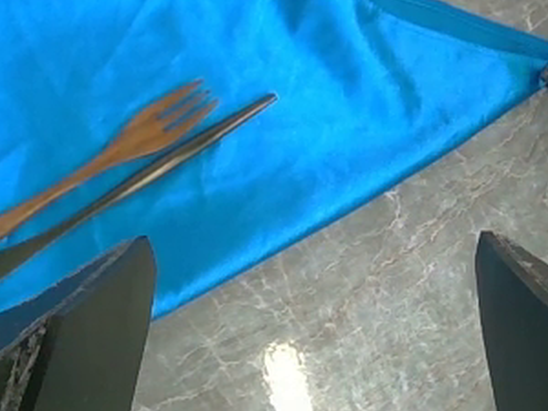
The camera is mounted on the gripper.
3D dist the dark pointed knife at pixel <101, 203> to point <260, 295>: 96 mm
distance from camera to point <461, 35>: 458 mm
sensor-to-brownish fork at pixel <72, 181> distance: 367 mm
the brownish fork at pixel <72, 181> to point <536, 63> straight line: 309 mm
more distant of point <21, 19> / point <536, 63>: Point <536, 63>
